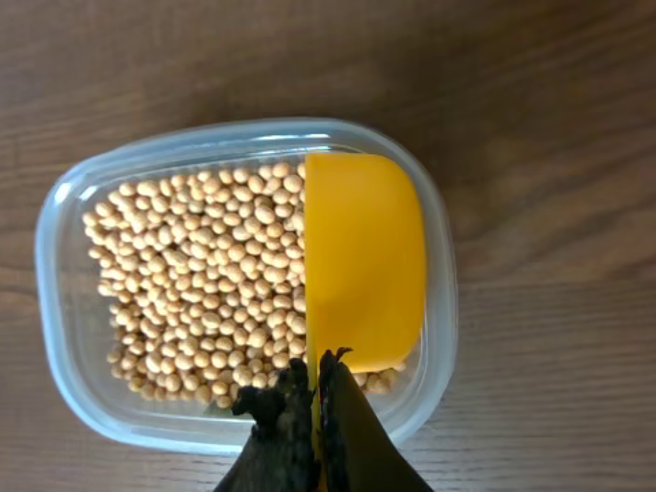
The point at (499, 134) and the point at (506, 398): distance?
A) 122 mm B) 216 mm
Answer: A
Which is farther from the spot the photo was taken from, the point at (450, 92) or the point at (15, 256)?
A) the point at (450, 92) B) the point at (15, 256)
Answer: B
What's the depth to the point at (246, 222)?
A) 171 mm B) 245 mm
Answer: A
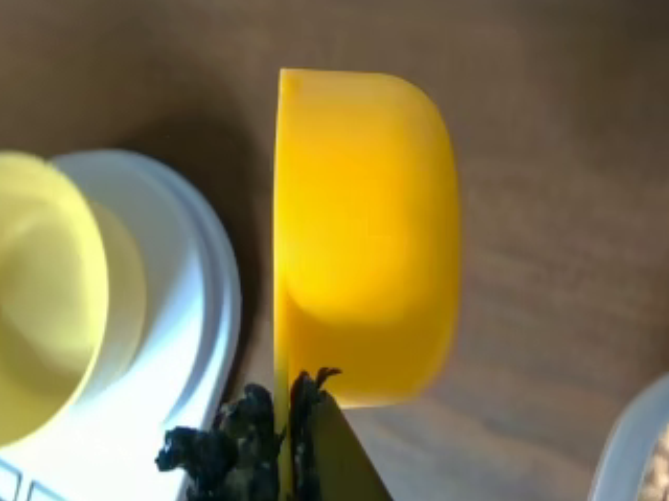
The point at (243, 460) and the point at (632, 358): distance?
A) 227 mm B) 743 mm C) 411 mm
Answer: A
Which is farther from the spot the photo was taken from, the point at (243, 460) or the point at (84, 424)?
A) the point at (84, 424) B) the point at (243, 460)
Answer: A
What's the depth to the point at (632, 358)?
A) 271 mm B) 131 mm
Answer: A
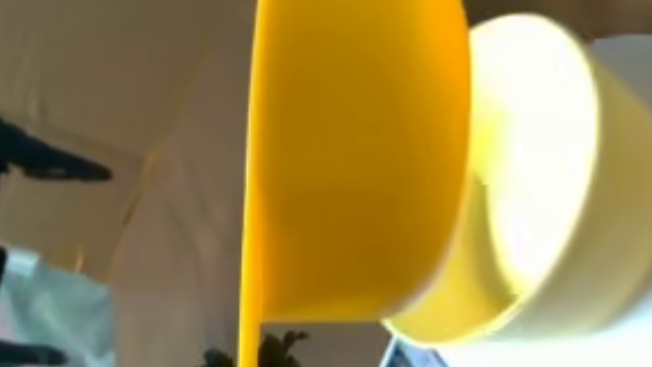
The point at (491, 302) and the point at (242, 26): distance?
A) 1064 mm B) 633 mm
Answer: B
Which is farther from the spot the photo was taken from, the point at (621, 286) or the point at (51, 304)?
A) the point at (51, 304) B) the point at (621, 286)
Answer: A
What's the depth to the point at (67, 245)?
A) 2028 mm B) 1077 mm C) 3820 mm
Answer: B
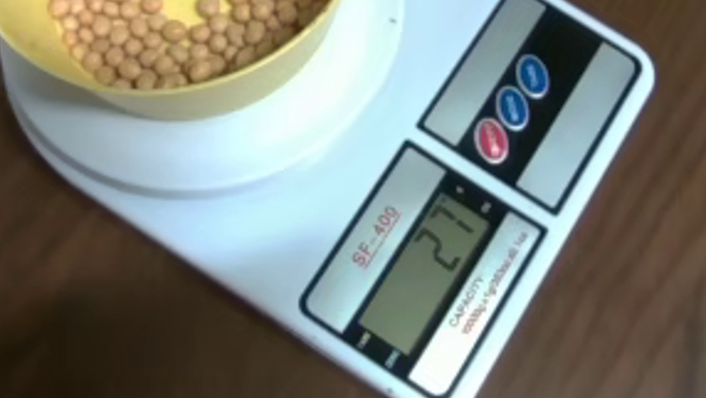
The point at (497, 100) and the point at (697, 218): distance?
A) 82 mm B) 37 mm
Answer: A
Which is farther from the spot the photo was taken from, the point at (692, 127) or the point at (265, 161)?
A) the point at (265, 161) B) the point at (692, 127)
Answer: B
What's the depth to the point at (253, 310)?
A) 74 mm B) 273 mm C) 142 mm
Answer: B
